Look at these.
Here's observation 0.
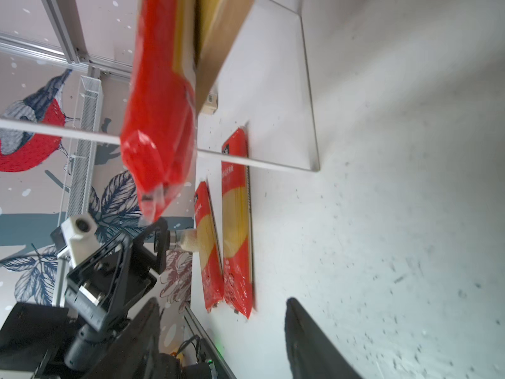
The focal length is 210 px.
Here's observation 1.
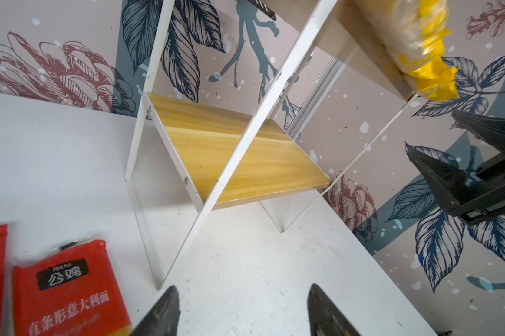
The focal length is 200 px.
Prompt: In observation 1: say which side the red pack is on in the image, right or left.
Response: left

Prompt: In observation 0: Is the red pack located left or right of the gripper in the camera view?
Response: left

